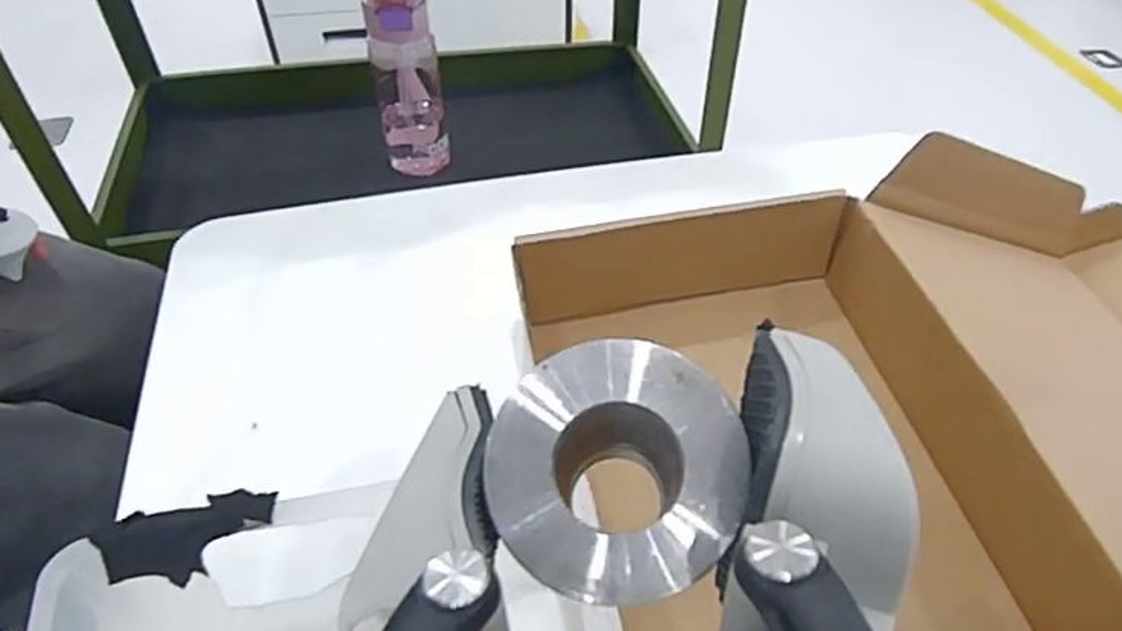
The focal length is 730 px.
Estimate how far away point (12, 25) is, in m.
1.992
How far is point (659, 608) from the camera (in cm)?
34.6
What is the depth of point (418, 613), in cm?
8.4
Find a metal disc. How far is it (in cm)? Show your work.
Position in the image: (639, 402)
Opposite edges: (616, 339), (616, 604)
Span in the image = 604 - 339 = 265 px
Physical span ≈ 4.1 cm
Distance from the camera = focal length × physical span / span in the image = 730 × 4.1 / 265 = 11.3 cm
